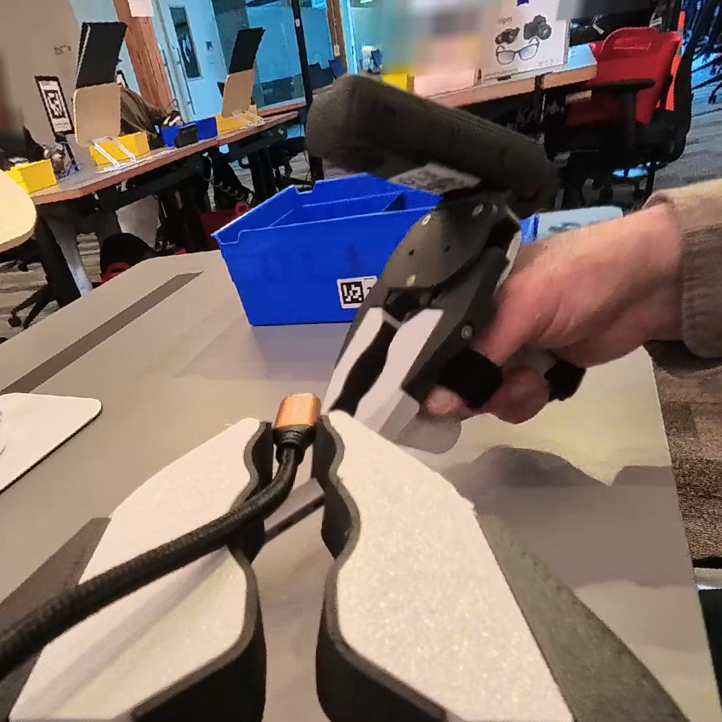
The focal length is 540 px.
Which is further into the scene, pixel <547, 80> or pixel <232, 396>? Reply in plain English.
Pixel <547, 80> is more distant.
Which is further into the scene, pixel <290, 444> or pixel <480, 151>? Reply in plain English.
Pixel <480, 151> is more distant.
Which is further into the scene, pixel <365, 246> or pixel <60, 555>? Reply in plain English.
Pixel <365, 246> is more distant.
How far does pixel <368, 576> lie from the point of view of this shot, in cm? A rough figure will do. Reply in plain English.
I'd estimate 8 centimeters.
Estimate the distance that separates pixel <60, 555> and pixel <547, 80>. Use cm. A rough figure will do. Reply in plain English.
188 centimeters or so.
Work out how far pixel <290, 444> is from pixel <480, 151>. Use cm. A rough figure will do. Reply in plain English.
It's about 19 centimeters.
